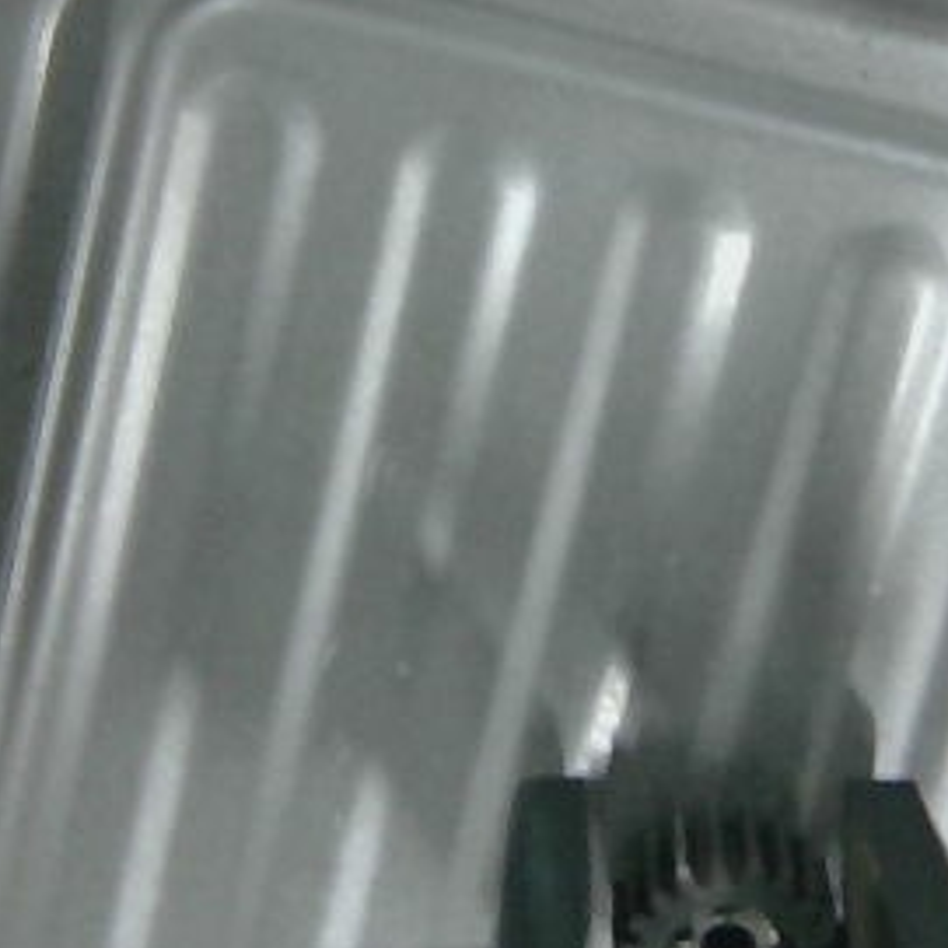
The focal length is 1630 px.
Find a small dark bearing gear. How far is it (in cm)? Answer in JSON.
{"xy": [722, 911], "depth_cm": 14.7}
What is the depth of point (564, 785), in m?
0.15
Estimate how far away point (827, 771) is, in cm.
15.7
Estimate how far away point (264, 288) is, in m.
0.15
